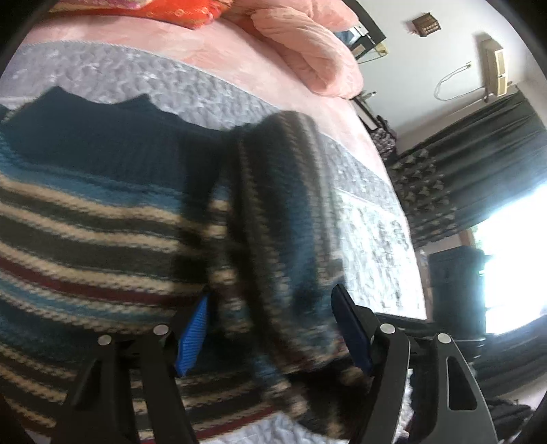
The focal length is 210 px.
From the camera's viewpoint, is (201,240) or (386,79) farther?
(386,79)

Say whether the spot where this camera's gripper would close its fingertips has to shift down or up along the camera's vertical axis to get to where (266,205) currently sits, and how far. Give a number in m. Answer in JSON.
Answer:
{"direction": "up", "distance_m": 0.050}

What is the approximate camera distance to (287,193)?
0.405 feet

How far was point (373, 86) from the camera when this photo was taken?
1395 mm

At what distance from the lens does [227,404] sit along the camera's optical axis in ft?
0.319

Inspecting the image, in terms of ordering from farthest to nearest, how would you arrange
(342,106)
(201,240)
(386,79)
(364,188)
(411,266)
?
1. (386,79)
2. (342,106)
3. (411,266)
4. (364,188)
5. (201,240)

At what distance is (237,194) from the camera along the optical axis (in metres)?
0.135

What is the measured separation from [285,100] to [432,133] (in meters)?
2.498

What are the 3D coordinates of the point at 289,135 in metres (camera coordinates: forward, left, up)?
(0.137, -0.011, 0.068)

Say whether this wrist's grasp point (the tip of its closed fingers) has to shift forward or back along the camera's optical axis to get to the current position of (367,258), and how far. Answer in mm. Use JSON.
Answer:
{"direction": "forward", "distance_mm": 224}

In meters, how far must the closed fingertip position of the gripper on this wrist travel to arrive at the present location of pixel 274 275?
0.025

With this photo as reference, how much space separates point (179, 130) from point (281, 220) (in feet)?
0.463

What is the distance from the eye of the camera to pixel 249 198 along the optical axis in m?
0.126

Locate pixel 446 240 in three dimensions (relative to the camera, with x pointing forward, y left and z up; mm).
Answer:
(1681, -1859, -90)

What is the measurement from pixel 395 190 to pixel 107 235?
2.654 m

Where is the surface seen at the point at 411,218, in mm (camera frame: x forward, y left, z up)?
(1989, -1564, 160)

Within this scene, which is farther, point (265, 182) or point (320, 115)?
point (320, 115)

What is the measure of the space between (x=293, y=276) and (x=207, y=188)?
0.092 m

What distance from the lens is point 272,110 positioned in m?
0.325

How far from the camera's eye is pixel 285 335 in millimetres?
98

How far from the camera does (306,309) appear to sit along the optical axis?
4.27 inches

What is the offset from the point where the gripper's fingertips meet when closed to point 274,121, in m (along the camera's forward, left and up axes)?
(0.011, -0.001, 0.118)

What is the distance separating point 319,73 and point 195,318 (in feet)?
2.102

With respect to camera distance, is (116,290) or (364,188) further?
(364,188)

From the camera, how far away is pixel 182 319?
0.080 meters

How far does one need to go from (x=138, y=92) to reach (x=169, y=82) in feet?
0.172

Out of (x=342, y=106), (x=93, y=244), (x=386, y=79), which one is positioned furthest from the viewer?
(x=386, y=79)
